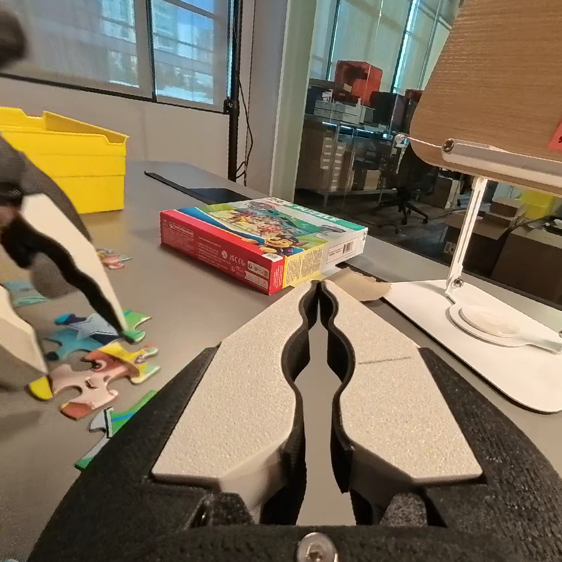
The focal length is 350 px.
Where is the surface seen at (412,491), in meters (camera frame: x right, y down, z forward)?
(0.024, 0.038, 0.057)

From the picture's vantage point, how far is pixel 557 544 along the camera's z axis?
0.151 feet

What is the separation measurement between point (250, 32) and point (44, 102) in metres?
1.853

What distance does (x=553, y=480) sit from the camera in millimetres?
55

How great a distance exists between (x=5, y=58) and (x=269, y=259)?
217 mm

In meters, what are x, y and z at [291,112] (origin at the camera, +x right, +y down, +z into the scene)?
(0.136, -1.612, 3.566)

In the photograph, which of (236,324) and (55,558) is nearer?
(55,558)

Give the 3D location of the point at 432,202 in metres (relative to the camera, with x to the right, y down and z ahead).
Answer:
(2.165, -1.095, 4.836)

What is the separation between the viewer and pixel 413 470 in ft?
0.196

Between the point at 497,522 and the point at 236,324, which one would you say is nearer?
the point at 497,522

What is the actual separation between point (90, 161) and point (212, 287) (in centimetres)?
26.9

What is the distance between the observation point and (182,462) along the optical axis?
0.218 feet

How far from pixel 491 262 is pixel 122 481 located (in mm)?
2914

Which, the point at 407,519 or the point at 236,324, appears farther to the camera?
the point at 236,324

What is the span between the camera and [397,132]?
14.734ft

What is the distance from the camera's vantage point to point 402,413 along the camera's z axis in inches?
2.83

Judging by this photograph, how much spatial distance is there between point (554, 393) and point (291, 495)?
24.0cm

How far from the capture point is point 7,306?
206 mm

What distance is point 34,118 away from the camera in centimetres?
61.7

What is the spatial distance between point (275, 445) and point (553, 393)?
0.303 meters

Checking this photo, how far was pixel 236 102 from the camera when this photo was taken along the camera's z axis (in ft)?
3.313
